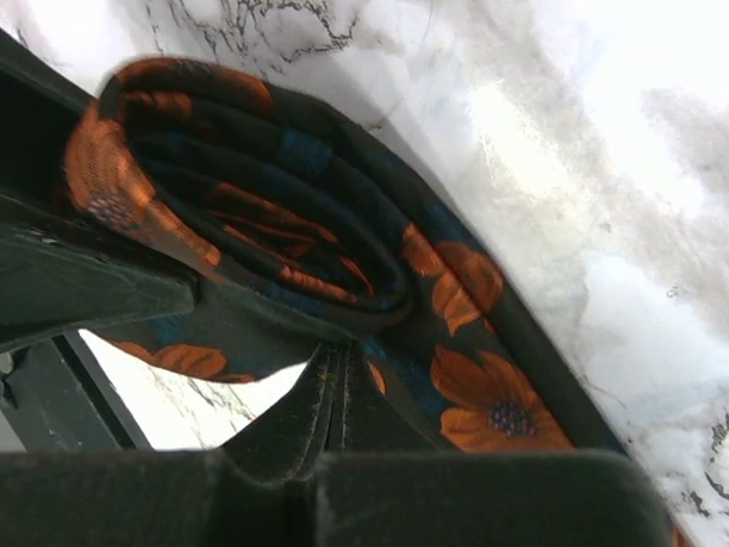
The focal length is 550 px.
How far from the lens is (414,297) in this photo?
0.14 meters

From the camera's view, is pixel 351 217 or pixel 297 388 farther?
pixel 351 217

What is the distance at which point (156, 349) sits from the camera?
0.14 metres

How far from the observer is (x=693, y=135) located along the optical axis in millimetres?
108

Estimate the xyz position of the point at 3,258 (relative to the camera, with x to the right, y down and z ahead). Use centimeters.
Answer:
(-6.6, -0.3, 9.9)

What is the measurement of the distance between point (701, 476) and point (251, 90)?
0.14 metres

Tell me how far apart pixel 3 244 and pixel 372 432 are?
72 millimetres

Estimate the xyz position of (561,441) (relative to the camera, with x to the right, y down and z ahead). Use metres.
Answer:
(0.049, 0.042, 0.136)

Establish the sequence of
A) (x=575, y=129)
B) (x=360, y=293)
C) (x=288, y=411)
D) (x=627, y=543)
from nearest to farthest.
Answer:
(x=627, y=543), (x=288, y=411), (x=575, y=129), (x=360, y=293)

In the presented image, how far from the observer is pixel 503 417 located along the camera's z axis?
0.14 meters

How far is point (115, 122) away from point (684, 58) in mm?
106

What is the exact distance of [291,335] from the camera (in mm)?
136

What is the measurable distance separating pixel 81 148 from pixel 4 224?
0.060 feet

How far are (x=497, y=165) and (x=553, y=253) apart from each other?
2.5 cm

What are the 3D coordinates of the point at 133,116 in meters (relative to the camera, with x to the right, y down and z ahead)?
(-0.045, -0.030, 0.106)

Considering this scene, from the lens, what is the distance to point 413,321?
145 millimetres

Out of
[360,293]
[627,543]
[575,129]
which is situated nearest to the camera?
[627,543]

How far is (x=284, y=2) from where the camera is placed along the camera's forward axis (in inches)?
5.99

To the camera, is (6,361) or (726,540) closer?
(726,540)

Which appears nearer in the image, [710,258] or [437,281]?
[710,258]

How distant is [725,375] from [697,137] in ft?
0.17

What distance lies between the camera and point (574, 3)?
0.371 ft

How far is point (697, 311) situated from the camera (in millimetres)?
118
